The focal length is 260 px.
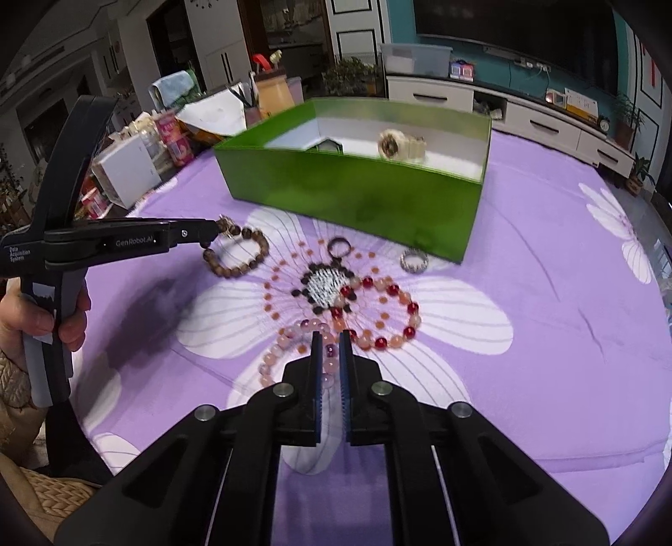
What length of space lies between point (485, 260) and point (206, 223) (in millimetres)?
235

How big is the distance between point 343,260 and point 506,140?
0.427m

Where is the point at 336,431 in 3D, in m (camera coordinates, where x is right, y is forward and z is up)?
(0.002, 0.124, -0.088)

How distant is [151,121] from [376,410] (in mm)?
823

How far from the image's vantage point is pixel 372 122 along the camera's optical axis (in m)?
0.333

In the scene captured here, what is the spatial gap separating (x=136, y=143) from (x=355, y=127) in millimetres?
412

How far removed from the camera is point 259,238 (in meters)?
0.235

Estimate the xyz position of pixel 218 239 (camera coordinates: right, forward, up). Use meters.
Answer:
(-0.119, 0.251, 0.035)

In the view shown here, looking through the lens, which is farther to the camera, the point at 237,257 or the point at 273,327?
the point at 237,257

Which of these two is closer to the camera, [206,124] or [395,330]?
[395,330]

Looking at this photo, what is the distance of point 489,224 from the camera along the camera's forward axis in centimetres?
21.5

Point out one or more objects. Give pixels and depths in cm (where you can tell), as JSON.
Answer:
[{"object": "pale pink bead bracelet", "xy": [293, 348]}, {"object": "silver ring", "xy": [414, 261]}, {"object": "red-and-pink bracelet", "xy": [390, 315]}, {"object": "woven pendant", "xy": [323, 286], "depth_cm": 19.4}]

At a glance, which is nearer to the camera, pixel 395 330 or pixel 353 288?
pixel 395 330

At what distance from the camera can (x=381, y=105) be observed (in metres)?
0.305

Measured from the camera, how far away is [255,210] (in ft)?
0.908

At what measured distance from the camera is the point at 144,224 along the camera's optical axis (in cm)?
11.9

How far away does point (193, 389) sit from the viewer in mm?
148

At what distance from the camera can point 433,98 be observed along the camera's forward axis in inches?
53.33
